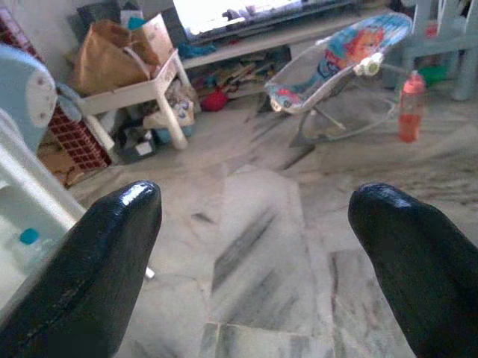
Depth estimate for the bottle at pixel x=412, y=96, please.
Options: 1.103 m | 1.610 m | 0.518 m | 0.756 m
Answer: 1.103 m
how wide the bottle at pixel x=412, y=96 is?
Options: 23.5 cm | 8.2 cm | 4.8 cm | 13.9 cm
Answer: 8.2 cm
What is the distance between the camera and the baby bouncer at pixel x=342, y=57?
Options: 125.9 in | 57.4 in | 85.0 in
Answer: 57.4 in
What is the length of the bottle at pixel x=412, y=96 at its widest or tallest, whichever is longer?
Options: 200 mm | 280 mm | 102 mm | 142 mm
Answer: 280 mm
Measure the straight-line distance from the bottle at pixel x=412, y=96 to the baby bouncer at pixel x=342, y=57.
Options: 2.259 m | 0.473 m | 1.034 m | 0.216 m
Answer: 0.473 m
